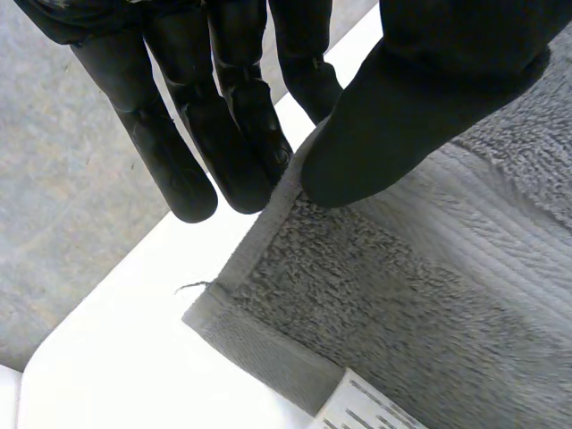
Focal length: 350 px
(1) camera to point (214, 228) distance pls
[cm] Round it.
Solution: Around 52 cm
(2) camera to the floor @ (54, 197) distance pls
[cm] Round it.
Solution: Around 53 cm
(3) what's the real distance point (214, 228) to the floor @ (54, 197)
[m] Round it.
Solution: Around 0.25 m
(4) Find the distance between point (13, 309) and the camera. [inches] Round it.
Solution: Around 21 in
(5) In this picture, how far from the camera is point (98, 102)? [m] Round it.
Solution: Around 0.53 m
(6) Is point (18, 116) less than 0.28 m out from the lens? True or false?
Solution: False
